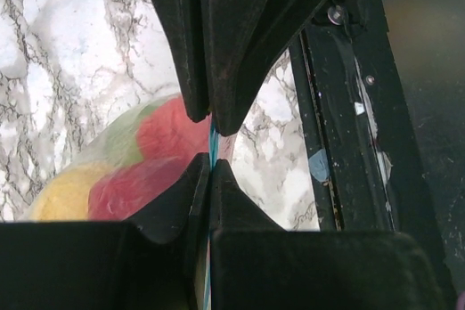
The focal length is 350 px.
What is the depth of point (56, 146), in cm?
35.5
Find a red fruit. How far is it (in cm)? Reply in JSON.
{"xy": [122, 191], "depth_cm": 19.4}
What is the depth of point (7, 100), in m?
0.357
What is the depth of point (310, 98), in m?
0.439
